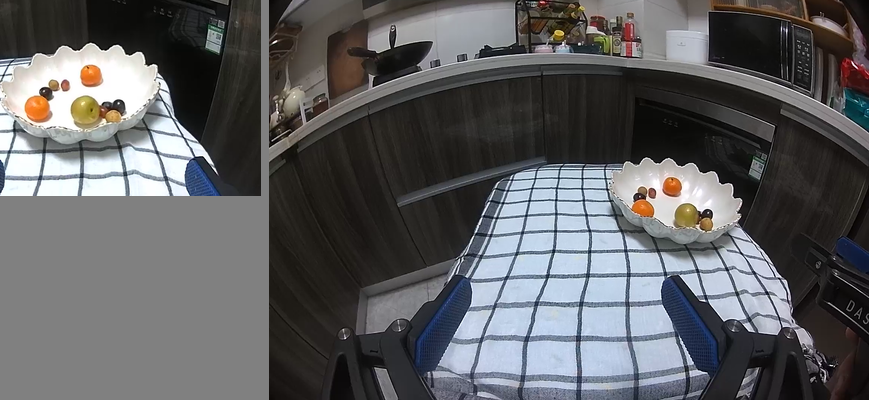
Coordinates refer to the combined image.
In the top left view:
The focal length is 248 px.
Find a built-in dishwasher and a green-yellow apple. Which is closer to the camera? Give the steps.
Built-in dishwasher: at (155, 20), depth ≈ 68.4 cm
Green-yellow apple: at (85, 110), depth ≈ 39.4 cm
Comparison: 39.4 < 68.4
Closer: green-yellow apple
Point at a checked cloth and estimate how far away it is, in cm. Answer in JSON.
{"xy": [75, 188], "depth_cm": 31.2}
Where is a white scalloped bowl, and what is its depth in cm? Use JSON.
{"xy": [143, 76], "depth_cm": 46.5}
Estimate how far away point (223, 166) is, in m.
0.631
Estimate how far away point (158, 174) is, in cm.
31.7
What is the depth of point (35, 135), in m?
0.368
